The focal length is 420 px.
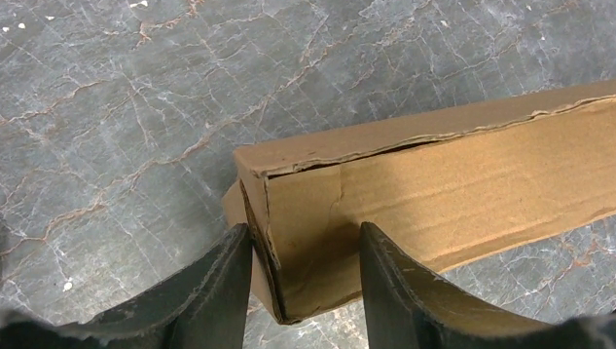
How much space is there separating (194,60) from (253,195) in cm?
12.1

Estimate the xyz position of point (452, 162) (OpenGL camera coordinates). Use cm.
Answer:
(5.6, 0.5, -16.1)

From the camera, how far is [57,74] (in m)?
0.21

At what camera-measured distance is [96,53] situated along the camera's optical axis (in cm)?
22.0

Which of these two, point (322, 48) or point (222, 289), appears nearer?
point (222, 289)

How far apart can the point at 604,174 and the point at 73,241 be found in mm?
246

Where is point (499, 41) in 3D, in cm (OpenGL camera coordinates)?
(13.2, 9.1, -28.9)

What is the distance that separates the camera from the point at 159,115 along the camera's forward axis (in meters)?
0.22

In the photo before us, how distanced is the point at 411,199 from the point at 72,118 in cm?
17.1

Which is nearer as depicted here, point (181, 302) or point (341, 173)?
point (181, 302)

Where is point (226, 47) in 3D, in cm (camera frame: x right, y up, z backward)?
(-4.6, 7.2, -23.8)

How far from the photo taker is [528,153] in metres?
0.17

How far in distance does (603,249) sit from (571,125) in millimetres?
165

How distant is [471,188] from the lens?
0.533ft

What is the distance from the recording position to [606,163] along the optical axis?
7.02 inches

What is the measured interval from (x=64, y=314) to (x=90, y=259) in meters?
0.03

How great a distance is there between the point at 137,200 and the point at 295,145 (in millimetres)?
106

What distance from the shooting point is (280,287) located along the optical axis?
14.3 cm

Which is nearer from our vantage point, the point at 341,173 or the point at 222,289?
the point at 222,289

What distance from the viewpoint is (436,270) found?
6.27 inches

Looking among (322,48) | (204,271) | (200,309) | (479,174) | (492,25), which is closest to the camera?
(200,309)

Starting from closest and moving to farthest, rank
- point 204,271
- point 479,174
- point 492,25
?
point 204,271, point 479,174, point 492,25

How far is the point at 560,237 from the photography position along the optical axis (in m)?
0.28
